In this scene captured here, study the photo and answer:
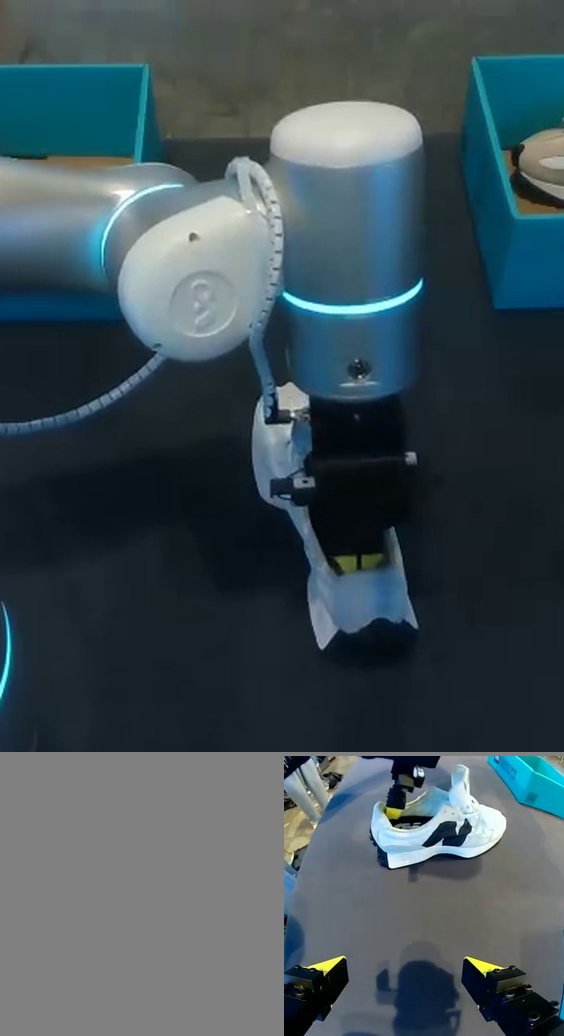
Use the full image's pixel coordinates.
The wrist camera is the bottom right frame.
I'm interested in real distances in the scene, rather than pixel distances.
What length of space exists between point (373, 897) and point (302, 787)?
5.262ft

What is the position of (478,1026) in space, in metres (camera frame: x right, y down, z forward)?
(0.107, 0.229, 0.205)

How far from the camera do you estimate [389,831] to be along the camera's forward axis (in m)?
0.235

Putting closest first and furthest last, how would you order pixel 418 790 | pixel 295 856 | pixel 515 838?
pixel 515 838 < pixel 418 790 < pixel 295 856

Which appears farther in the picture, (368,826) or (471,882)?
(368,826)

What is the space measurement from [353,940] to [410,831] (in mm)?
212

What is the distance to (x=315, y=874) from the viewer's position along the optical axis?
0.310 m

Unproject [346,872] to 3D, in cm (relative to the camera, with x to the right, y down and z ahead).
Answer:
(-16.3, -5.3, 31.0)

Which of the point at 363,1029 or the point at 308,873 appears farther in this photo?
the point at 308,873

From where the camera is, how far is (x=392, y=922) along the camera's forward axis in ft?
0.899

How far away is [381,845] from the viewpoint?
25.7cm

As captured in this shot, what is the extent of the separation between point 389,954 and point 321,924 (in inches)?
5.94

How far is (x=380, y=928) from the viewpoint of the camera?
0.270 metres

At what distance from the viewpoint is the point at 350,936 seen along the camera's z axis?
26.3 centimetres

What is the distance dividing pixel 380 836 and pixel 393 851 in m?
0.042

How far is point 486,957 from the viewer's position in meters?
0.252

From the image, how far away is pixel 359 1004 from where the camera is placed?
21.9cm
